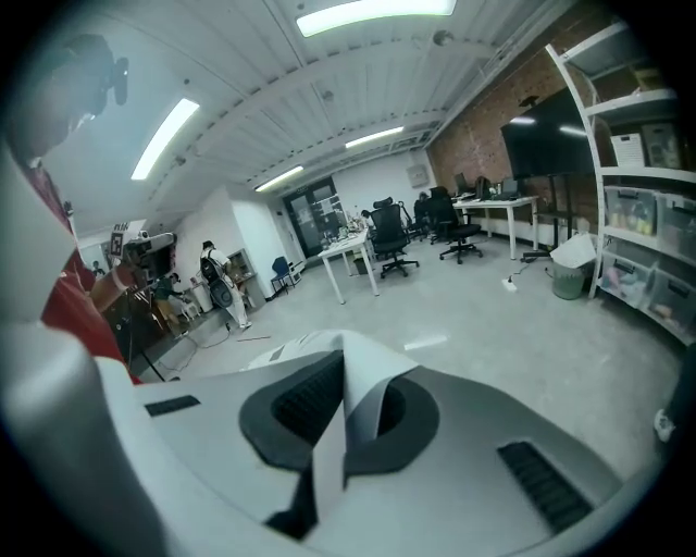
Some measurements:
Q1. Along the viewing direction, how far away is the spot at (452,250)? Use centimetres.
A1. 240.8 cm

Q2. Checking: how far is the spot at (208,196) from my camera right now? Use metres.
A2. 2.929 m

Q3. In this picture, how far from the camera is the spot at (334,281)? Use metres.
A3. 2.175 m

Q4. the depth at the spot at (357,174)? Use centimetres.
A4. 453.2 cm

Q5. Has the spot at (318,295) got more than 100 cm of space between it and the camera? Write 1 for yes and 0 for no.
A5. 1

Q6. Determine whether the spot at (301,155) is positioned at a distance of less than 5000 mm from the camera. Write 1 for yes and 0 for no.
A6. 1

